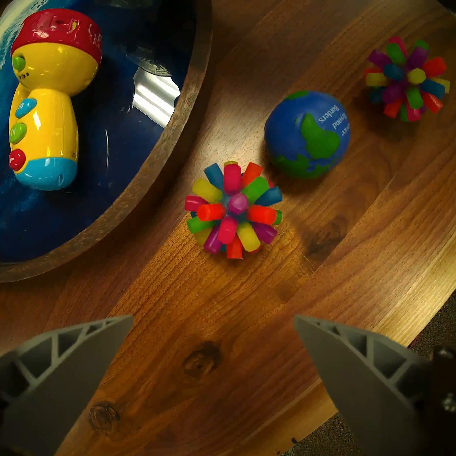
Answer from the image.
I'm curious how wide the blue-green globe ball is. A rough figure will do. Say it as you would aloud. six centimetres
